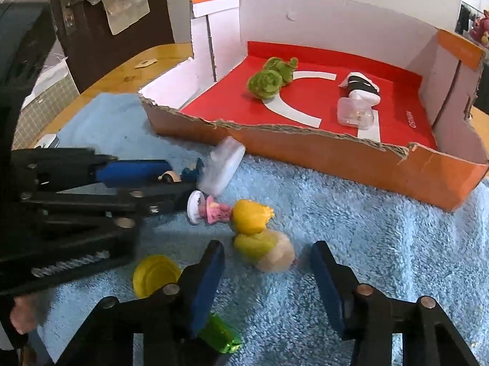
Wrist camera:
the small figurine at 250,217 width ... 2.0 centimetres
3D distance between the small figurine at 250,217 and the blue towel at 453,248 ... 14.3 centimetres
